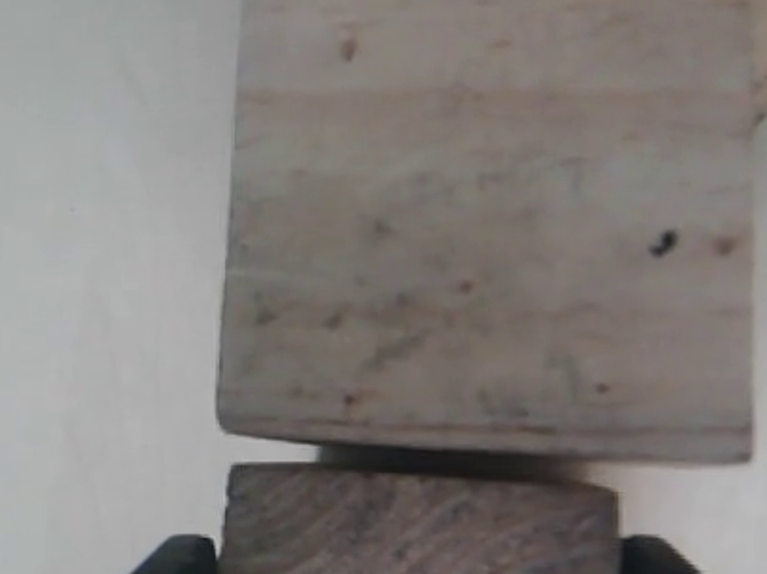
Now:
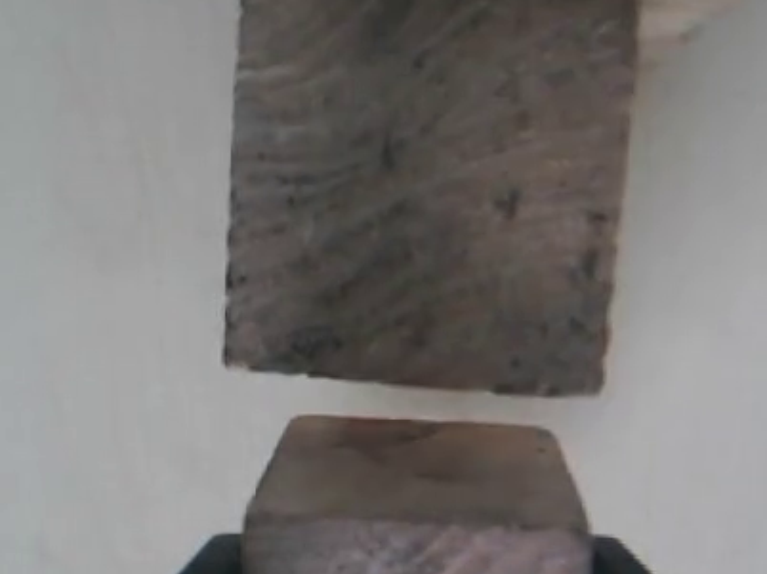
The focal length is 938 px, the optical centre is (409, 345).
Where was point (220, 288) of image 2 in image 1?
out of view
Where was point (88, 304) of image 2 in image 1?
out of view
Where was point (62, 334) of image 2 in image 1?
out of view
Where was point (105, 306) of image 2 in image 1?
out of view
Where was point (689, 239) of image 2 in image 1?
out of view
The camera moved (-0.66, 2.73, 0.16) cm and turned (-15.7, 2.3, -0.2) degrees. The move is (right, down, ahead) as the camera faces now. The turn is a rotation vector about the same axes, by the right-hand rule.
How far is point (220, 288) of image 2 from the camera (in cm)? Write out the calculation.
Same point in image 1: out of view, so can't triangulate
Depth ≈ 17.0 cm
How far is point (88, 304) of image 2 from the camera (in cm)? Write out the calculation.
Same point in image 1: out of view, so can't triangulate
Depth ≈ 17.2 cm
